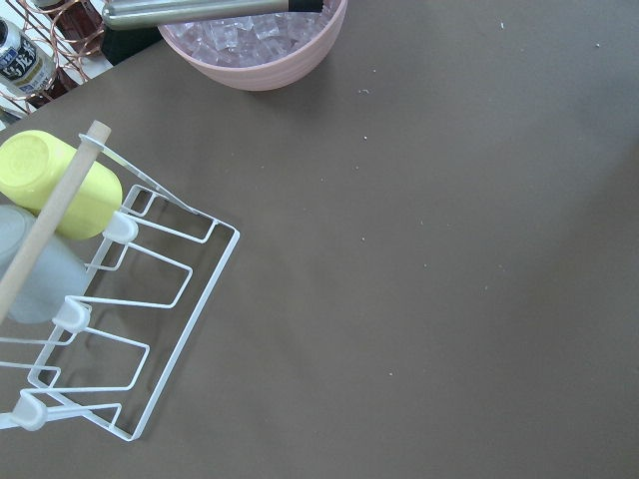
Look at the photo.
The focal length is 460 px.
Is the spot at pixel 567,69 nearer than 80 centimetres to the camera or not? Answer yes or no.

Yes.

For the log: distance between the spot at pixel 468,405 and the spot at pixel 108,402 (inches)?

About 13.6 inches.

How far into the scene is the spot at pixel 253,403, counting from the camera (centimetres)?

About 44.1 centimetres.

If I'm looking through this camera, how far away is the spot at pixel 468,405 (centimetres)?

About 41.7 centimetres.

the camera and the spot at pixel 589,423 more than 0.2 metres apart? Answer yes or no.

Yes.

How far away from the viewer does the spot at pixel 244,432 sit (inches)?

About 17.1 inches.

